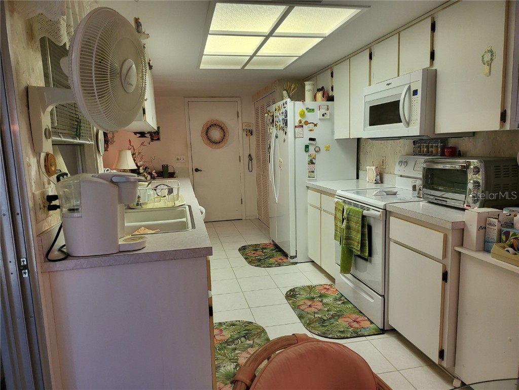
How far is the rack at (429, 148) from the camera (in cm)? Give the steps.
Edges: (412, 145), (446, 145)
True span ≈ 25.7 cm
Span in pixels = 446 - 412 = 34 px
Focal length ≈ 360 px
Depth = focal length * true span / span in pixels = 360 * 25.7 / 34 = 272.1 cm
